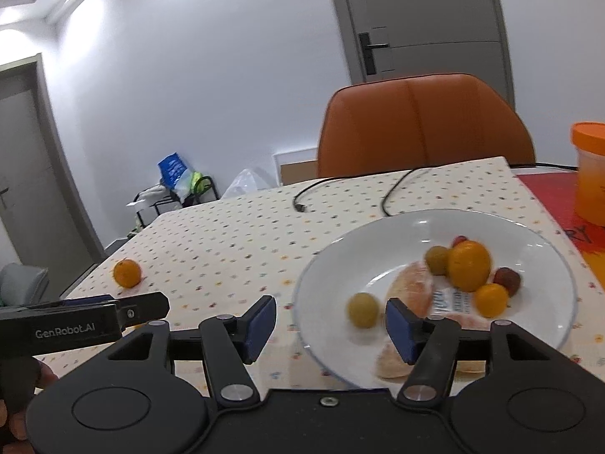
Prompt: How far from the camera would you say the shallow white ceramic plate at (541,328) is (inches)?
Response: 6.3 inches

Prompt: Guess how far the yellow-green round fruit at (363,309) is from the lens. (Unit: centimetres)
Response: 21.7 centimetres

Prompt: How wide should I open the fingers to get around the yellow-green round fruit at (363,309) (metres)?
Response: 0.024 metres

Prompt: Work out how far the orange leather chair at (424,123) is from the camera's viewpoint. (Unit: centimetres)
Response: 63.2 centimetres

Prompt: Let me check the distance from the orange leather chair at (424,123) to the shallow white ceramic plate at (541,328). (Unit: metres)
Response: 0.561 metres

